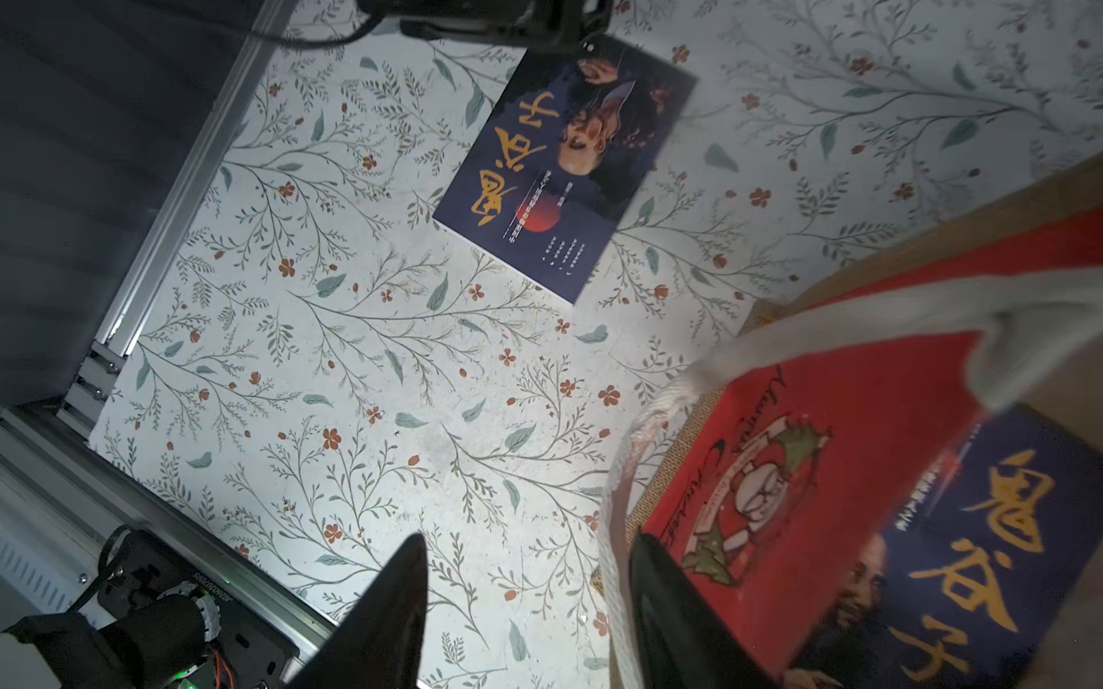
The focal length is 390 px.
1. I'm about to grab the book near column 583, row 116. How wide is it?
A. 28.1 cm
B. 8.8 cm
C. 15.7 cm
C
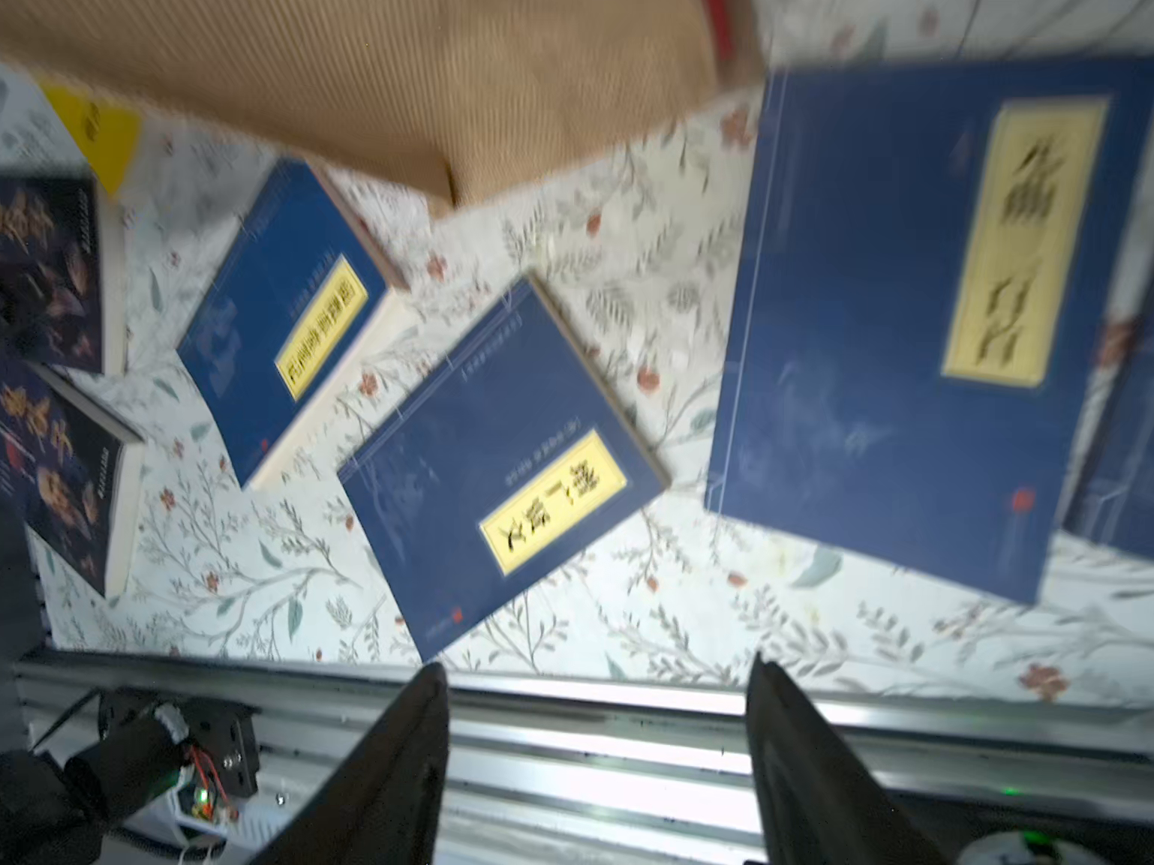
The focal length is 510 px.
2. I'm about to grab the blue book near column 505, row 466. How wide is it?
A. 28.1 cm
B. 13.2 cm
B
